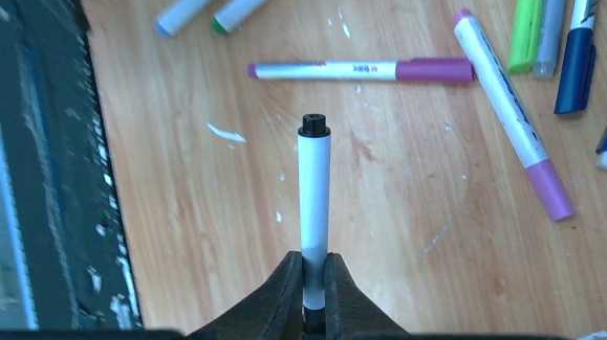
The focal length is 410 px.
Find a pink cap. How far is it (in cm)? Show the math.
Pixel: (543, 177)
Edge pixels: (537, 164), (565, 218)
Size in the image = √((565 - 537)² + (218 - 164)²) = 61 px
True size ≈ 3.0 cm
Depth = focal length · true size / size in the image = 410 · 3.0 / 61 = 20.2 cm
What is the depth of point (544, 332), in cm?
21.6
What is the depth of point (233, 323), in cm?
8.3
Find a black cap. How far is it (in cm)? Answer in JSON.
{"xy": [312, 128], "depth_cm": 11.9}
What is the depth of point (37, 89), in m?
0.354
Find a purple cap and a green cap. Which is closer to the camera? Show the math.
Purple cap: pixel (420, 68), depth ≈ 22.6 cm
Green cap: pixel (529, 2), depth ≈ 20.5 cm
Depths: 20.5 < 22.6
Closer to the camera: green cap
